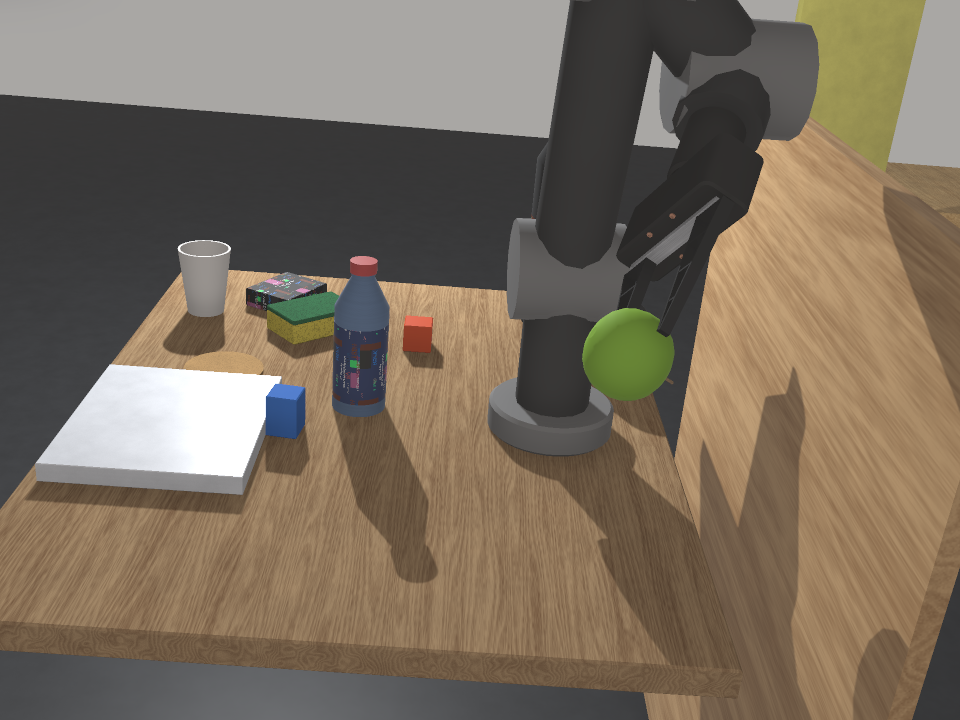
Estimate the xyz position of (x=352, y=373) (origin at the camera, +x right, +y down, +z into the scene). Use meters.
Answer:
(-0.142, 0.015, 1.208)

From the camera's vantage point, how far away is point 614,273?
111.7 centimetres

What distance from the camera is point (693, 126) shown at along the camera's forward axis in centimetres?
95.4

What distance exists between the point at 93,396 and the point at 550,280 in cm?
51.4

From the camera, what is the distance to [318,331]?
1415mm

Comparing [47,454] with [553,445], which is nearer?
[47,454]

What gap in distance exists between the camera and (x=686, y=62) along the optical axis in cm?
96.8

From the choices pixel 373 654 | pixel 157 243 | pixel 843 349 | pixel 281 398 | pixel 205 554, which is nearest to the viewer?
pixel 373 654

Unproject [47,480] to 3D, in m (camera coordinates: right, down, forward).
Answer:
(-0.421, 0.117, 1.054)

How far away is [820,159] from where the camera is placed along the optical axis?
1.157 m

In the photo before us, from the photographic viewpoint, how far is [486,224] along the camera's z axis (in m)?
4.320

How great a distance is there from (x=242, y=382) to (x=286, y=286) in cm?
30.2

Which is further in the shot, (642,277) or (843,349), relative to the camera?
(843,349)

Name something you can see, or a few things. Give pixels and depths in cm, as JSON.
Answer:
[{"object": "cube", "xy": [417, 334], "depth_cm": 139.6}, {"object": "block", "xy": [285, 411], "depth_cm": 115.9}]

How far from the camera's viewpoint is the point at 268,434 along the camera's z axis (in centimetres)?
117.3

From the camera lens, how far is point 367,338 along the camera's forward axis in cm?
119.2

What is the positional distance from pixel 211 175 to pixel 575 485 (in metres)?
3.852

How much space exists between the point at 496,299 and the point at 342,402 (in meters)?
0.441
